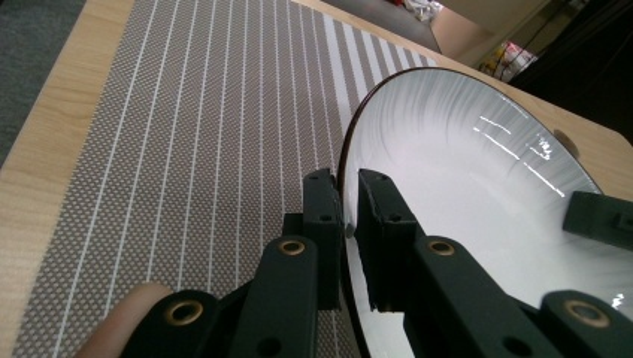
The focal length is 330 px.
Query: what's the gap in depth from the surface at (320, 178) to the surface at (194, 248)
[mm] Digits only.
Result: 55
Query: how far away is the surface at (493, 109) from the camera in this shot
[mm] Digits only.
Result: 177
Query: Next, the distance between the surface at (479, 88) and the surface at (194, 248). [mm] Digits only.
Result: 166
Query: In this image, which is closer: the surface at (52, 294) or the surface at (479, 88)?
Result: surface at (52, 294)
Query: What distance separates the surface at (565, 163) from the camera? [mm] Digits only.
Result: 181
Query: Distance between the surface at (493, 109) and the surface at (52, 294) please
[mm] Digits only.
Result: 220
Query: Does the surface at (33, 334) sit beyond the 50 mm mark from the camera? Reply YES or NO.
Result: YES
